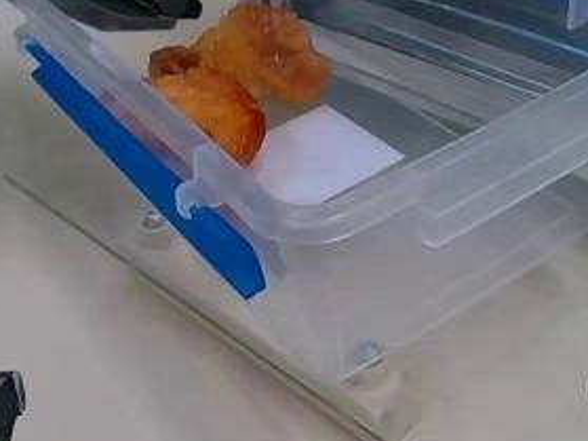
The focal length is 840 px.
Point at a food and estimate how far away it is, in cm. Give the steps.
Position in the image: (209, 96)
Opposite edges: (182, 72), (261, 142)
Size in pixels = sqrt((261 - 182)**2 + (142 - 72)**2) = 106 px
True size ~ 3.7 cm
Distance = focal length * true size / size in pixels = 840 * 3.7 / 106 = 29.3 cm
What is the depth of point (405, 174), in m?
0.186
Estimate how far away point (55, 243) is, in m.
0.343
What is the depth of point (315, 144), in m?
0.305
